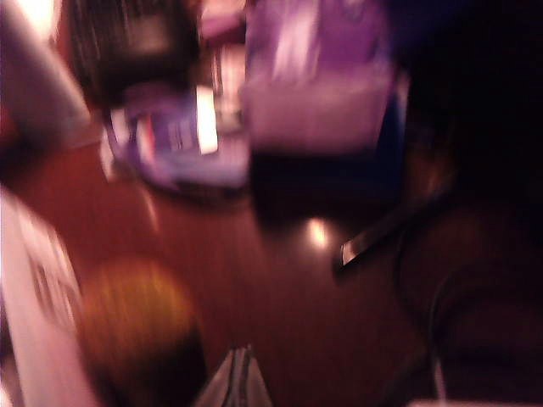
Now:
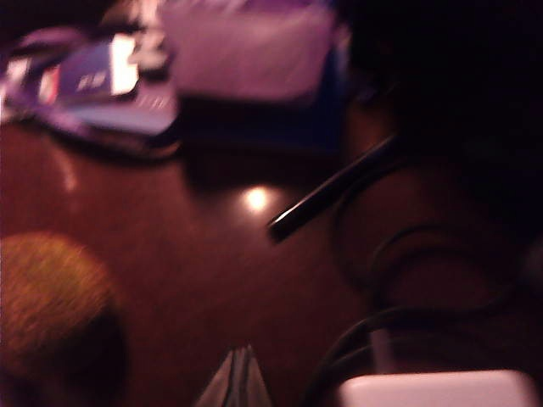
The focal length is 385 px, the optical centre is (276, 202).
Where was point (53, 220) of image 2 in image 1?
[144, 257]
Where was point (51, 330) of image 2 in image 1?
[148, 350]
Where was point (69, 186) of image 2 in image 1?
[158, 228]
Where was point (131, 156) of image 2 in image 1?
[207, 202]
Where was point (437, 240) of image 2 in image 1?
[492, 281]
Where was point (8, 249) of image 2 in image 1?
[115, 282]
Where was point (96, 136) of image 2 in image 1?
[179, 185]
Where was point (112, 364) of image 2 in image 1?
[192, 384]
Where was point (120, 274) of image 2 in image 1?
[198, 305]
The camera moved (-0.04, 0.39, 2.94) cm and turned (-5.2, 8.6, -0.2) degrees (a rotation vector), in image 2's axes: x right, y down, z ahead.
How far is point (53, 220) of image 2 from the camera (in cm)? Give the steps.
Same point in image 1: (144, 257)
Lens distortion: small
Corrected for the turn = (144, 257) rotated by (5.2, -8.6, 0.2) degrees = (77, 224)
Parallax in x = 77 - 53 = 24 px
Pixels from centre = 77 - 276 = -199 px
Depth = (focal length * move right - pixels from centre * move ahead) / parallax = (385 * (-0.04) - (-199) * 2.94) / 24 = (-15.4 - (-585.06)) / 24 = 569.66 / 24 = 23.7 cm
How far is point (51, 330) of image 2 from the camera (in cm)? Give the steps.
Same point in image 1: (148, 350)
Lens distortion: small
Corrected for the turn = (148, 350) rotated by (5.2, -8.6, 0.2) degrees = (85, 318)
Parallax in x = 85 - 51 = 34 px
Pixels from centre = 85 - 276 = -191 px
Depth = (focal length * move right - pixels from centre * move ahead) / parallax = (385 * (-0.04) - (-191) * 2.94) / 34 = (-15.4 - (-561.54)) / 34 = 546.14 / 34 = 16.1 cm
